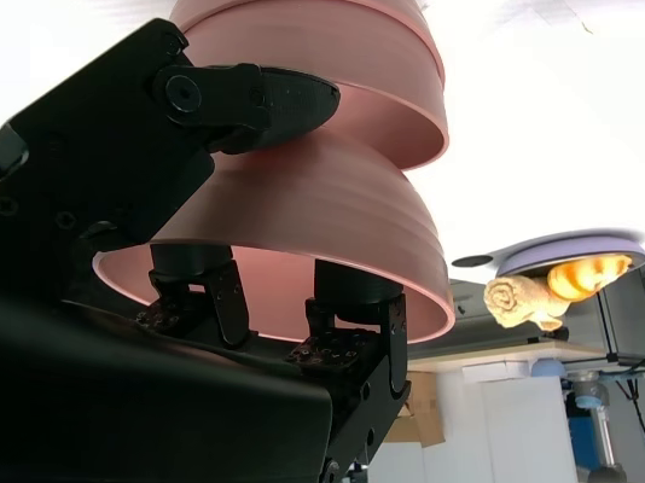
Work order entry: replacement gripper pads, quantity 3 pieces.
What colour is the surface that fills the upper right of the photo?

It is a bright white surface.

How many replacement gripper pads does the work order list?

The work order lists 3 pieces.

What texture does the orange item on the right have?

Ridged and segmented

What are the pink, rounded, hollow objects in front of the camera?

Pink bowls

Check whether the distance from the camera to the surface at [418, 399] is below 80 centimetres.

No

